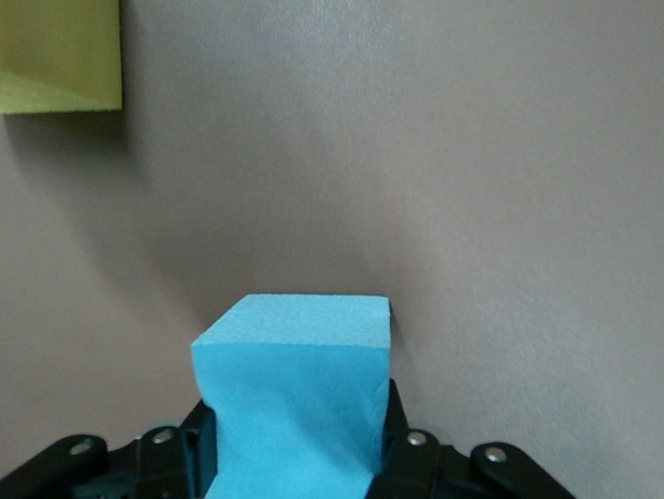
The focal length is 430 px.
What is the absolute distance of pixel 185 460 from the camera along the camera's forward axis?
0.104 metres

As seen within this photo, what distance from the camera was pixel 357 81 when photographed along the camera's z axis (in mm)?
167

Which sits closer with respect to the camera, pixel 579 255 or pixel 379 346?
pixel 379 346

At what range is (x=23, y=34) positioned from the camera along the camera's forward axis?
0.134 metres

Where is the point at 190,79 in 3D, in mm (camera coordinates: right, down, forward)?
(-58, -70, 176)

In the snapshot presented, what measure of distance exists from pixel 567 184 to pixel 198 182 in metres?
0.148

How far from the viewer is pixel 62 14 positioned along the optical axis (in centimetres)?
14.9

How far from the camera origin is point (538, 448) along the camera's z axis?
178mm

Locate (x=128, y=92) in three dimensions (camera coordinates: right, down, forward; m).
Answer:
(-0.086, -0.067, 0.181)

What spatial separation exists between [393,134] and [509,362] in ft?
0.339

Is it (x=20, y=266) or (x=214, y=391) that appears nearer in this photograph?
(x=214, y=391)

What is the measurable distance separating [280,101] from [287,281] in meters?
0.074

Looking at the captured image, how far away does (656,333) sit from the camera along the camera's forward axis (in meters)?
0.165

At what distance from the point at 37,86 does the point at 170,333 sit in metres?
0.109

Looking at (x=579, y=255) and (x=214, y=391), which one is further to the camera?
(x=579, y=255)

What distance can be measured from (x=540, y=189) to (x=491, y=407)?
0.091m

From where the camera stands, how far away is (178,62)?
17.6cm

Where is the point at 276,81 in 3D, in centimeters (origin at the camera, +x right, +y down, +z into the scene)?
(-2.2, -6.7, 17.1)

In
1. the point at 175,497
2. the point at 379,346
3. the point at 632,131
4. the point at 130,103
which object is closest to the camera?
the point at 175,497

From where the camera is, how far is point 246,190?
17.9 centimetres

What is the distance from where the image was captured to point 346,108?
0.555ft

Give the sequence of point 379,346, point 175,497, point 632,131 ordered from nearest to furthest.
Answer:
point 175,497 < point 379,346 < point 632,131

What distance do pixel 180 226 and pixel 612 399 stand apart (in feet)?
0.632
